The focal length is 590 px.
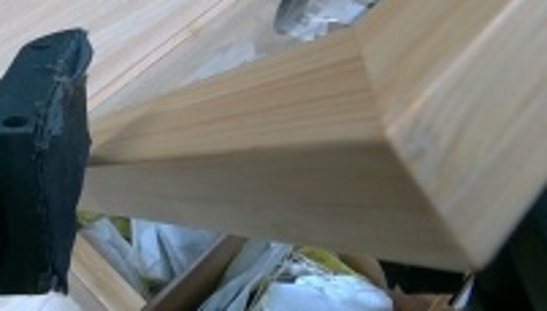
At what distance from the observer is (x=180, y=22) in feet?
1.325

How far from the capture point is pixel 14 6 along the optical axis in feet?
1.366

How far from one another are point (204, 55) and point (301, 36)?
2.07 inches

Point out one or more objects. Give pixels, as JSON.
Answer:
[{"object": "raised lid", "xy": [464, 52]}]

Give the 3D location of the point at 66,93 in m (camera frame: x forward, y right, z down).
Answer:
(0.091, -0.033, -0.010)

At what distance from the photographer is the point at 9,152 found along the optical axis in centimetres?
7.7

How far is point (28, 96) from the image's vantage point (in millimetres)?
86

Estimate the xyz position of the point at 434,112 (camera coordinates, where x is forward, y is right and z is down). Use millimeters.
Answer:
(62, 16, -5)

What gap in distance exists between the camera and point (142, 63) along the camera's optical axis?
38.1 centimetres

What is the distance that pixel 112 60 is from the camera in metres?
0.383

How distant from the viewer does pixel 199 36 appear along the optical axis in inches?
10.94

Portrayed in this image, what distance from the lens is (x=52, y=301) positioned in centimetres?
28.3

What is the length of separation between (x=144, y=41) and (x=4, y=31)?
109 millimetres
